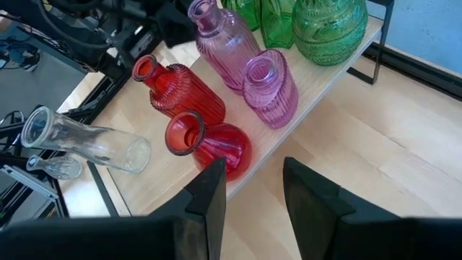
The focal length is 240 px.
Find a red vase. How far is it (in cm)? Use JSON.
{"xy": [180, 94], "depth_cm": 24.6}
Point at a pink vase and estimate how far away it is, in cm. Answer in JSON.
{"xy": [270, 91], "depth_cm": 22.5}
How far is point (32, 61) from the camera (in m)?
2.683
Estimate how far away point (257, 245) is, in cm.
39.1
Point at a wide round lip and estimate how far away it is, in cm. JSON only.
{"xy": [42, 109], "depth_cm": 25.0}
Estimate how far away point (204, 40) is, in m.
0.245
